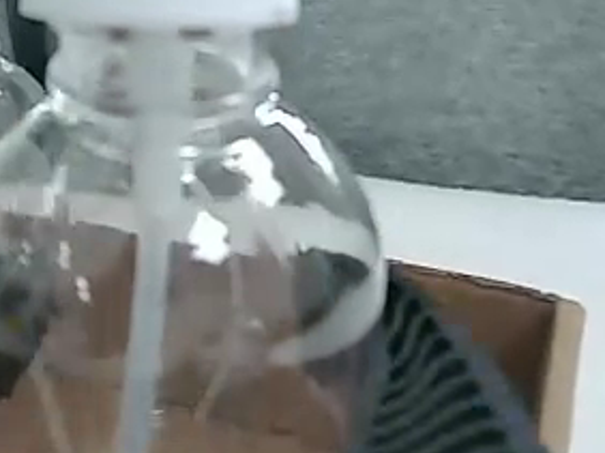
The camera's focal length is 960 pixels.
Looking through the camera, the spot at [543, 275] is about 0.32m away.
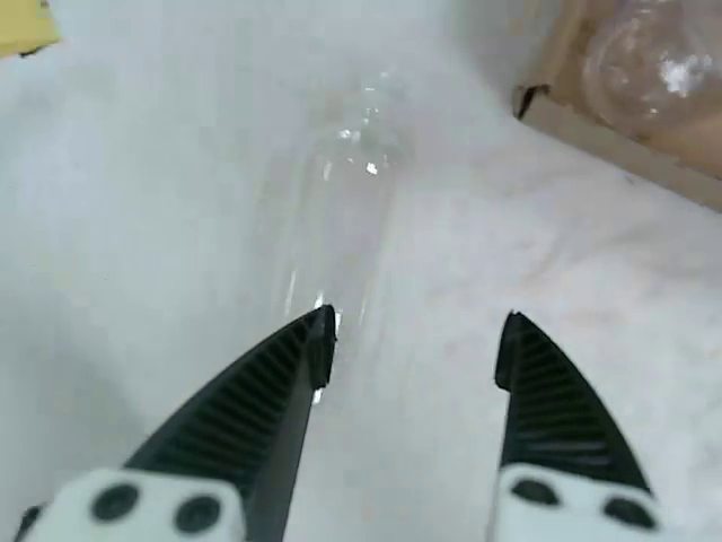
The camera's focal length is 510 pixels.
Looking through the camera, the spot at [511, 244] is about 0.19m away.
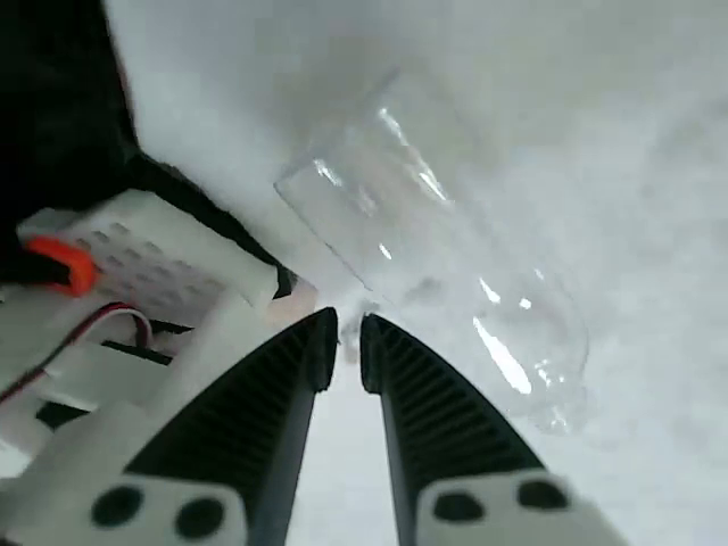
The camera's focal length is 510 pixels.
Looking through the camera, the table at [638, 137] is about 0.14m away.
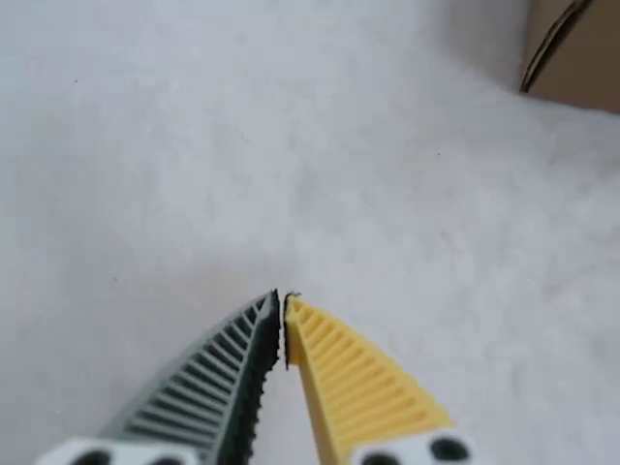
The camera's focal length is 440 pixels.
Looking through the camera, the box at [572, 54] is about 0.15m away.
